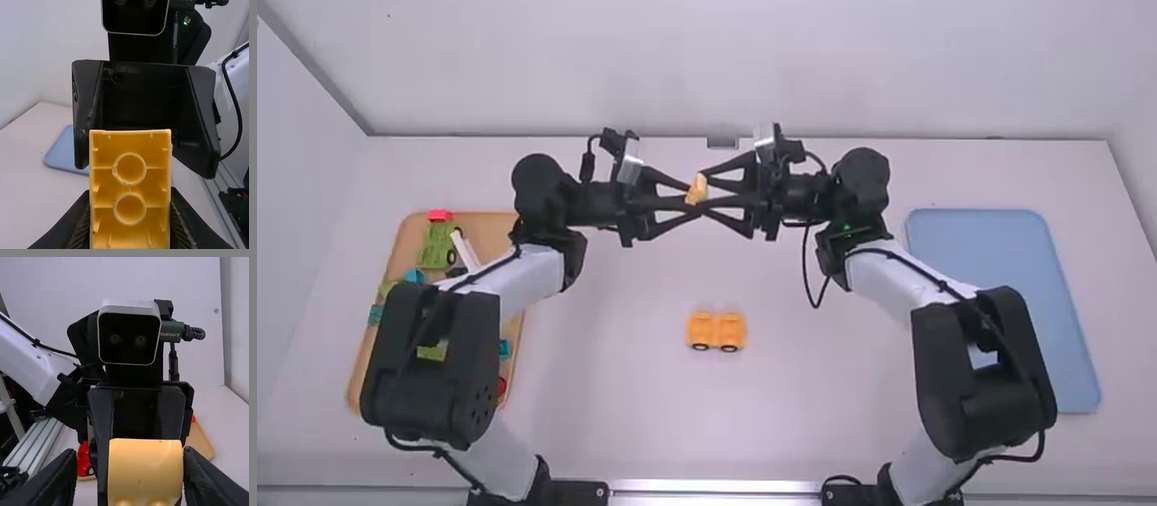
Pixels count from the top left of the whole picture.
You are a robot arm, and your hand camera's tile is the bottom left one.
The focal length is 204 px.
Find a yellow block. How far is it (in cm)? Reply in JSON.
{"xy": [145, 469], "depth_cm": 8.6}
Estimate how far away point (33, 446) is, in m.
0.652
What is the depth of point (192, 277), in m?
0.716
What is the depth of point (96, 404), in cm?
14.5
